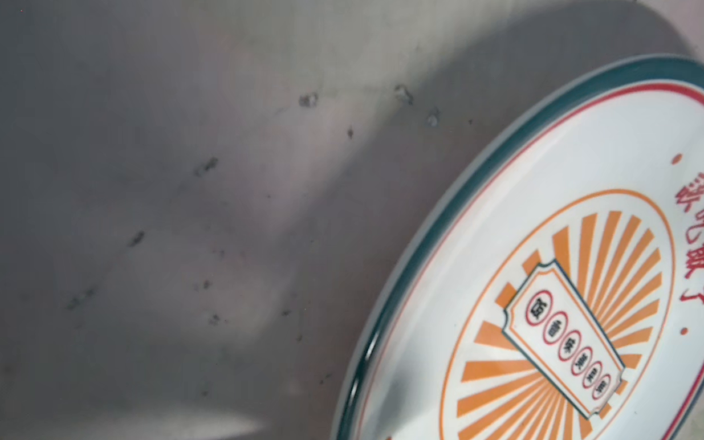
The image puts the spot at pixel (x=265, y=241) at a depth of 3.2 inches.
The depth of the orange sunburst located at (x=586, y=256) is 4.6 inches.
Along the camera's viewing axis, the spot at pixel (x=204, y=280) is 3.1 inches out.
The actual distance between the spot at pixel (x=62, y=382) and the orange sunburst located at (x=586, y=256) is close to 5.4 inches.
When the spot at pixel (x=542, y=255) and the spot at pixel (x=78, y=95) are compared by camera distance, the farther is the spot at pixel (x=542, y=255).
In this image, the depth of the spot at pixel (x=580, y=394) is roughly 5.4 inches.
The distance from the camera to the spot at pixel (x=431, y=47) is 3.3 inches.
